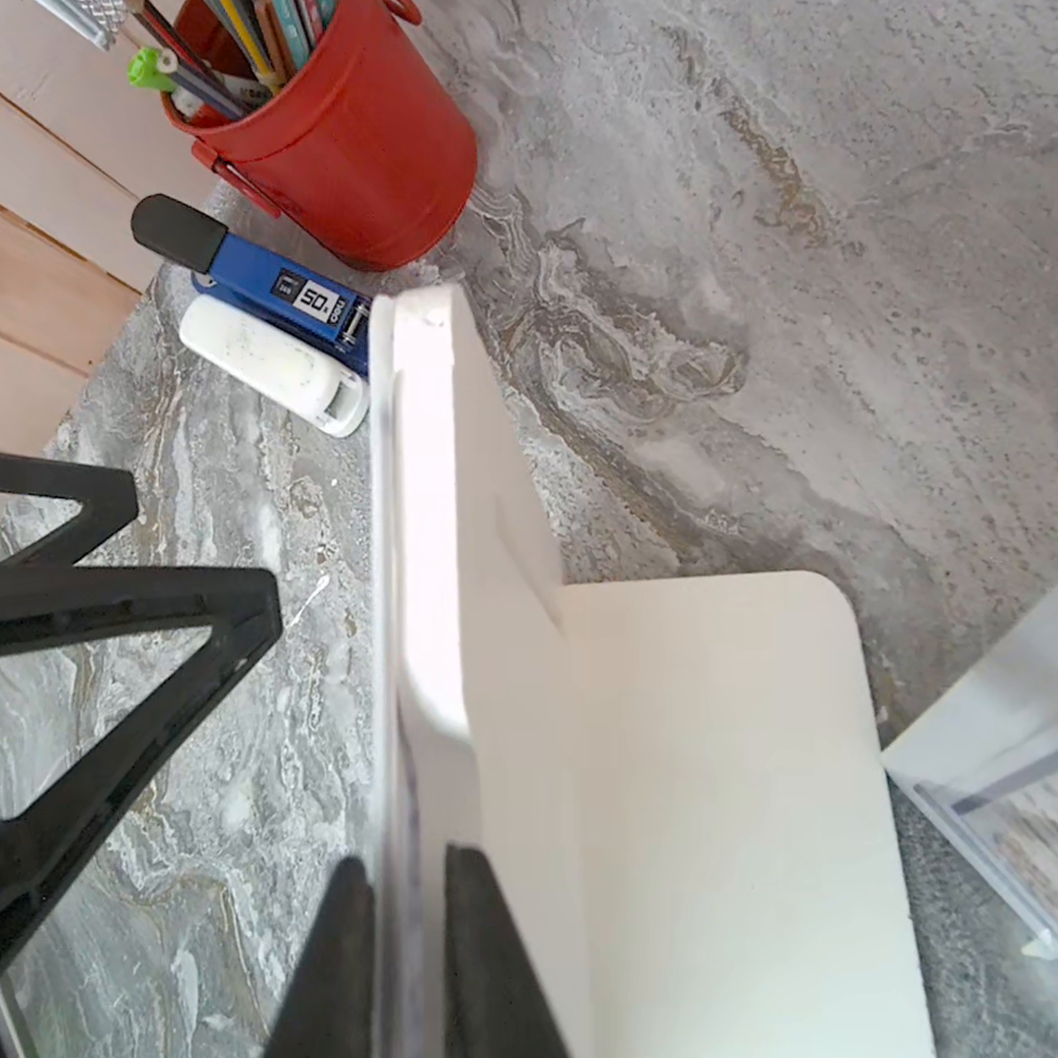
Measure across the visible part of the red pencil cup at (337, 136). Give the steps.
Real span ≈ 9.0 cm
Opposite edges: (260, 205), (423, 61)
Span in the image = √((423 - 260)² + (205 - 61)²) = 217 px
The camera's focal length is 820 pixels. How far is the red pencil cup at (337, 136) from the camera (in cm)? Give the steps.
Depth = focal length × real span / span in the image = 820 × 9.0 / 217 = 34.0 cm
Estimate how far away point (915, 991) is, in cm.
22.6
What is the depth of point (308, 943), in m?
0.079
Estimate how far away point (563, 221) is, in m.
0.362
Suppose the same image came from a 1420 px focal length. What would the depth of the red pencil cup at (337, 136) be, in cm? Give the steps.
Depth = focal length × real span / span in the image = 1420 × 9.0 / 217 = 58.9 cm
